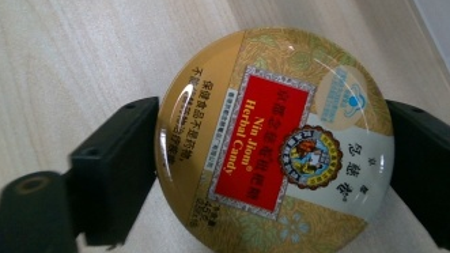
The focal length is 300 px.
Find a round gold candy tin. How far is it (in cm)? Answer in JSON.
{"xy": [273, 143], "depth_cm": 7.4}
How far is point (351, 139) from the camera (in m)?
0.073
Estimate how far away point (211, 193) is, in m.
0.076
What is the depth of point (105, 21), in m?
0.113
